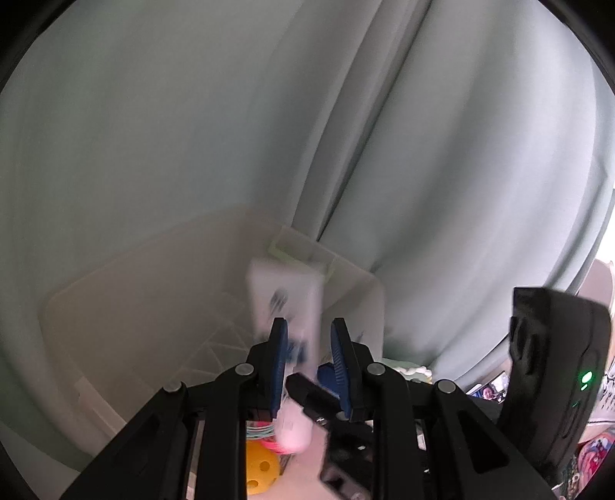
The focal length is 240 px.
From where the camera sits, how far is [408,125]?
0.315 meters

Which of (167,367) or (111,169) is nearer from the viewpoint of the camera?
(111,169)

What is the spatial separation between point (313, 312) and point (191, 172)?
23.4cm

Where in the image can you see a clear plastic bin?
[115, 303]

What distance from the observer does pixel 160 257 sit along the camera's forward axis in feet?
0.909

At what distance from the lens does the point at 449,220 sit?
349 mm

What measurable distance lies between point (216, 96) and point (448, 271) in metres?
0.460

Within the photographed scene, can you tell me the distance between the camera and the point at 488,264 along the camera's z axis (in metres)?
0.349

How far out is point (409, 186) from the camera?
0.361m

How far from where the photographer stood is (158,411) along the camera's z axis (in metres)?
0.055

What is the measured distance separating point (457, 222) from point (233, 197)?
1.310ft

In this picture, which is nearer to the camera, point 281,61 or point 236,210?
point 281,61

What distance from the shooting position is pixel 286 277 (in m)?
0.162

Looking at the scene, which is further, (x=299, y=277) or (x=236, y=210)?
(x=236, y=210)

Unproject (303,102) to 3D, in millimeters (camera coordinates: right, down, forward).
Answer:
(-2, -263, 328)

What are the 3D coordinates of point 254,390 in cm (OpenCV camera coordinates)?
(-1.8, 4.6, 7.4)

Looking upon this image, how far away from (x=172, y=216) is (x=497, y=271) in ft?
1.839

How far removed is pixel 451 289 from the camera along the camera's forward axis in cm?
39.4
